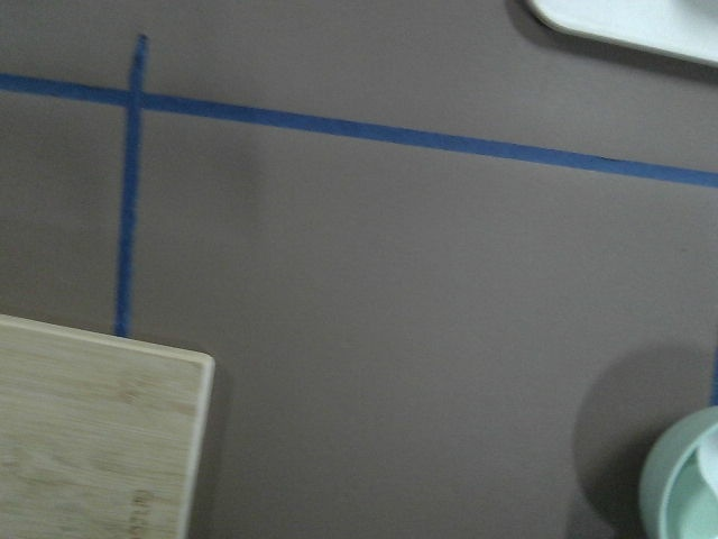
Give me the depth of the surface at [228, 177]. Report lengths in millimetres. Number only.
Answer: 334
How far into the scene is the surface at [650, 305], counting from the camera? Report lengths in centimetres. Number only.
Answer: 36
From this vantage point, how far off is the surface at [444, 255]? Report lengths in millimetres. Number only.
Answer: 347
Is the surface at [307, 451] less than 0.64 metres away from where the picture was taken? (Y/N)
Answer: Y
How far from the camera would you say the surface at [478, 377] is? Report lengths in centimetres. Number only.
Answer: 35
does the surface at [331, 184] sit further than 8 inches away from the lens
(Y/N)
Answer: Y
